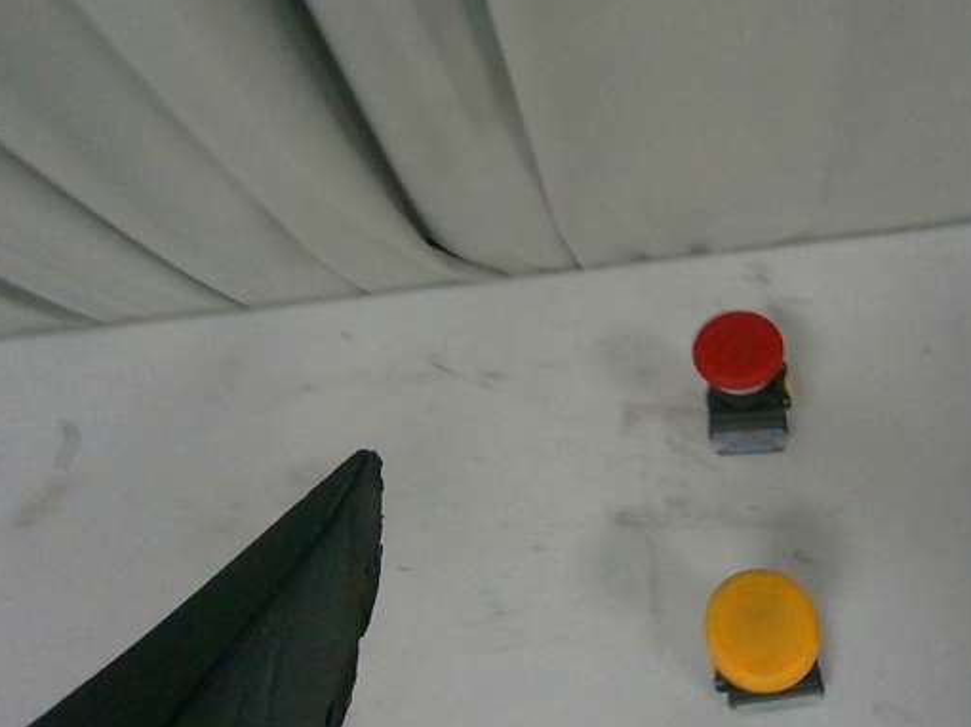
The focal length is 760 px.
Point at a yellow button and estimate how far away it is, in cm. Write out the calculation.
Pixel: (762, 625)
Edge pixels: (705, 630), (819, 630)
Size in pixels = 819 - 705 = 114 px
Actual size ~ 3.7 cm
Distance = focal length * actual size / size in pixels = 760 * 3.7 / 114 = 24.7 cm
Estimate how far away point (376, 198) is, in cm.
36.5
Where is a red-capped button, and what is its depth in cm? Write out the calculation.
Pixel: (737, 349)
Edge pixels: (693, 351), (783, 351)
Size in pixels = 783 - 693 = 90 px
Actual size ~ 3.6 cm
Distance = focal length * actual size / size in pixels = 760 * 3.6 / 90 = 30.4 cm
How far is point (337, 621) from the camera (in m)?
0.09
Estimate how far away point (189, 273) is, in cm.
44.7
